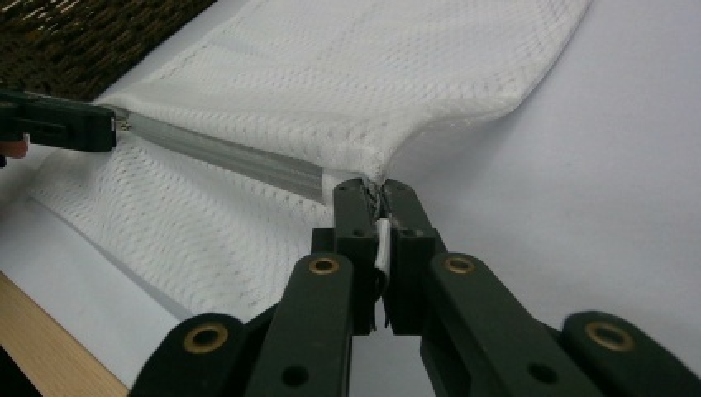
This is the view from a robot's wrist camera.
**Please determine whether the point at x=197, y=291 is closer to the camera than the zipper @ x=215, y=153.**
Yes

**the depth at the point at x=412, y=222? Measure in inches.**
3.3

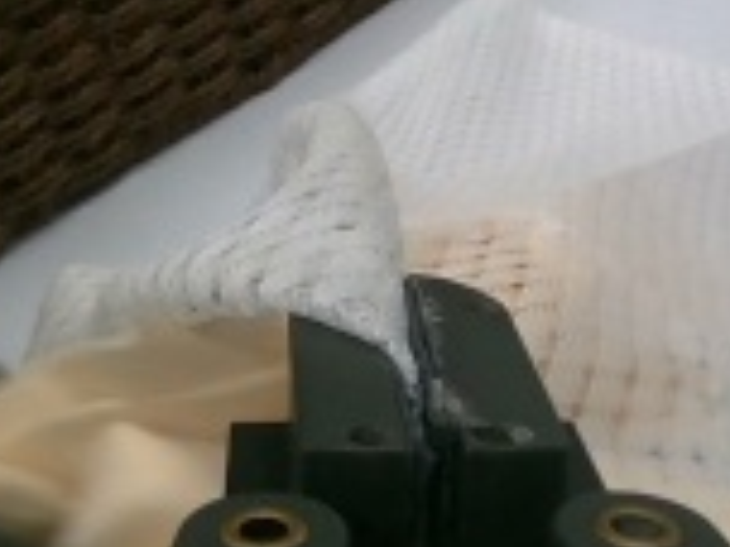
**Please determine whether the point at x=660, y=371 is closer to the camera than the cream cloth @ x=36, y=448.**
No

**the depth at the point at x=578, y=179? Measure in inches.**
12.4

